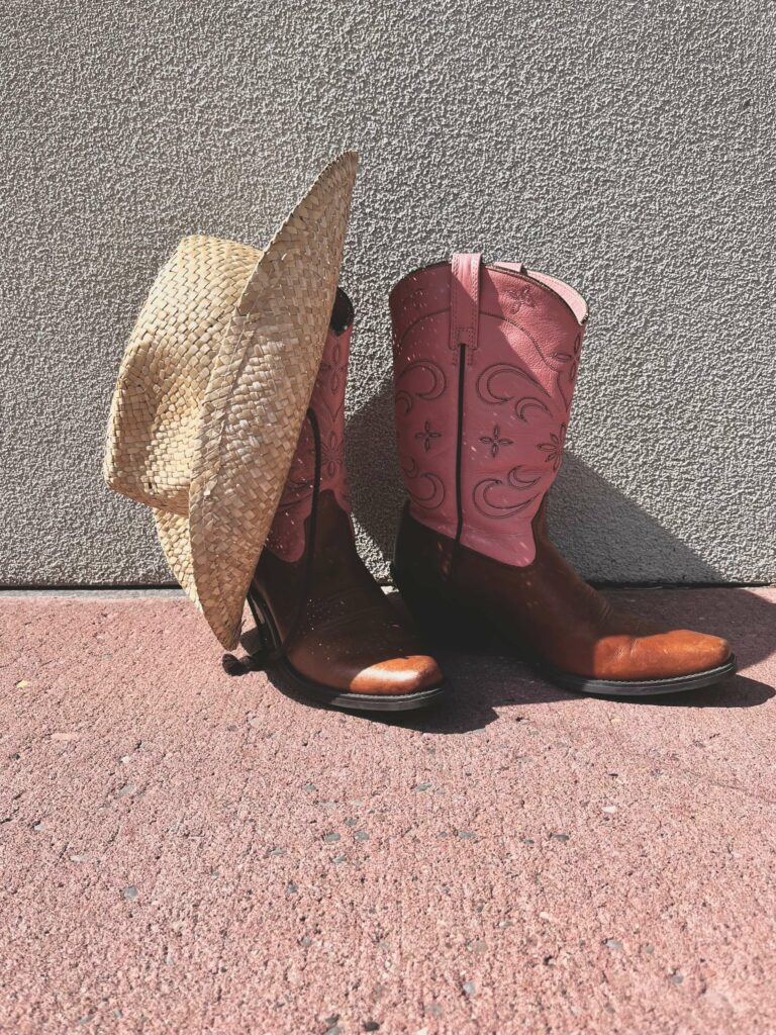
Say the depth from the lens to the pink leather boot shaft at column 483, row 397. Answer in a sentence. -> The pink leather boot shaft at column 483, row 397 sits 1.022 m from the camera.
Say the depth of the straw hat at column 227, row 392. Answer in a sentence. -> The straw hat at column 227, row 392 sits 0.925 m from the camera.
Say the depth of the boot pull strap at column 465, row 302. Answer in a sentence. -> The boot pull strap at column 465, row 302 sits 1.007 m from the camera.
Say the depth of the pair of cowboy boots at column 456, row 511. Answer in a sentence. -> The pair of cowboy boots at column 456, row 511 sits 1.046 m from the camera.
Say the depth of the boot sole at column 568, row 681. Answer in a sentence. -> The boot sole at column 568, row 681 sits 1.014 m from the camera.
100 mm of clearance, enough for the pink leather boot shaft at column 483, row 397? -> No
